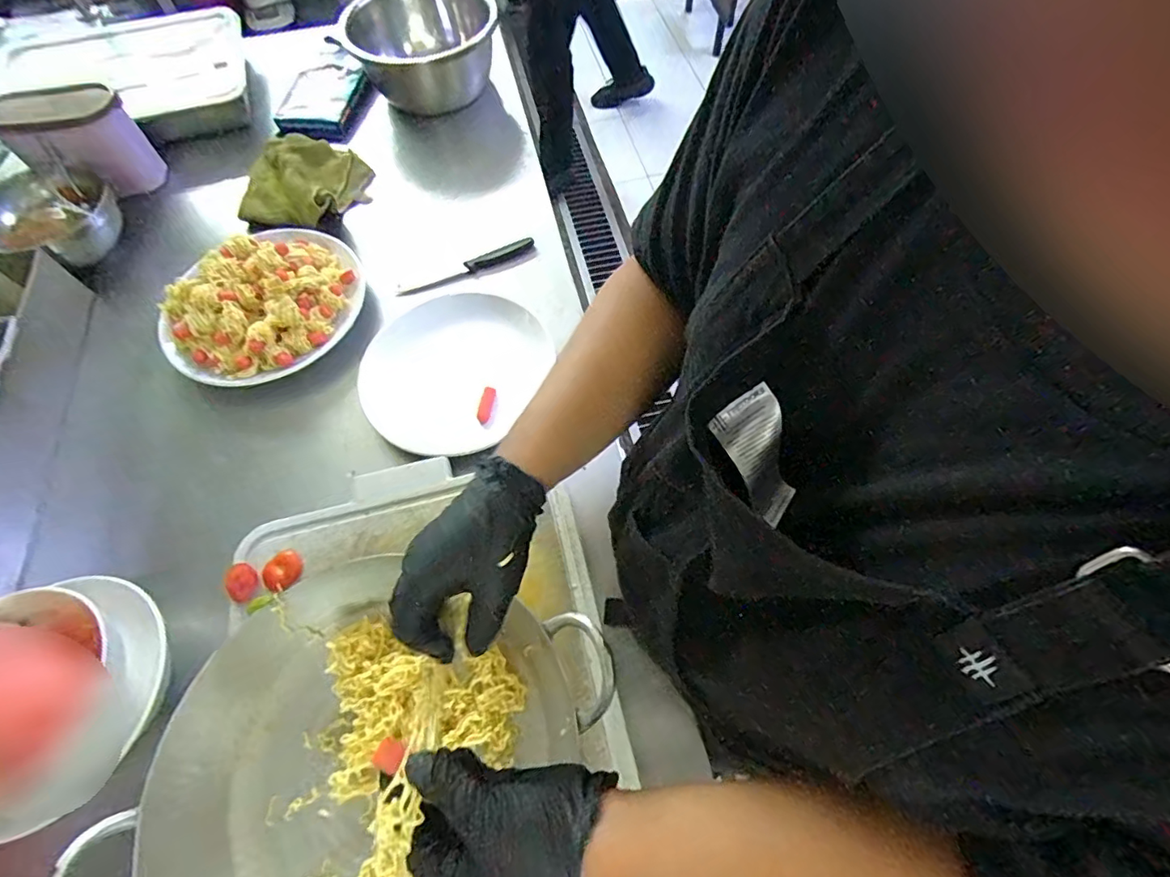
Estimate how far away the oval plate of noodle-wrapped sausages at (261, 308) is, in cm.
68.8
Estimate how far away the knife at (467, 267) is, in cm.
75.0
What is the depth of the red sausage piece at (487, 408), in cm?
63.5
